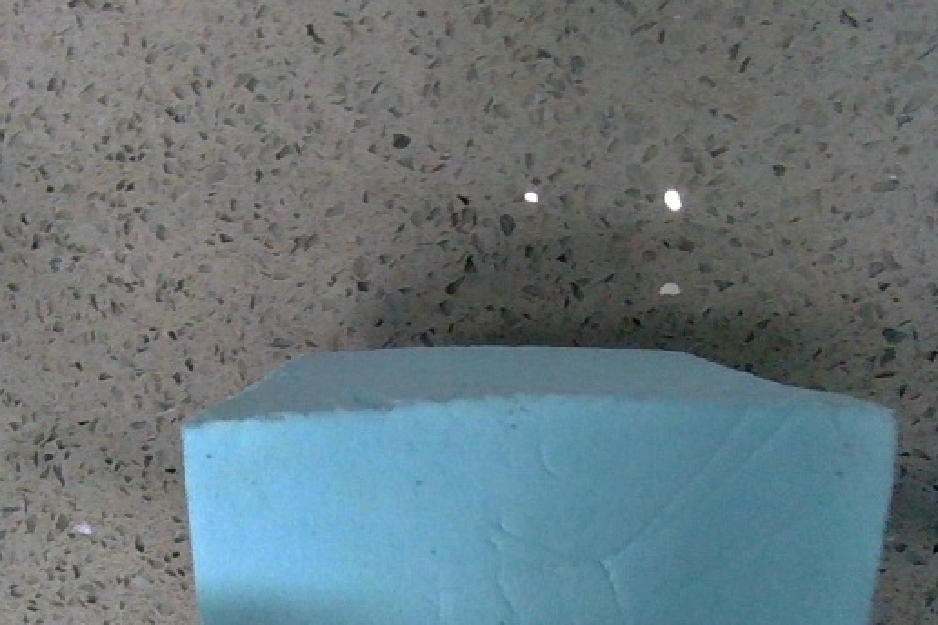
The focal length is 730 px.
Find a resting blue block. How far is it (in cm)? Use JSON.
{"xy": [526, 593], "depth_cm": 5.9}
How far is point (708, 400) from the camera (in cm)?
5.7
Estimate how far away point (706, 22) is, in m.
0.113
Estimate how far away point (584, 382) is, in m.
0.066
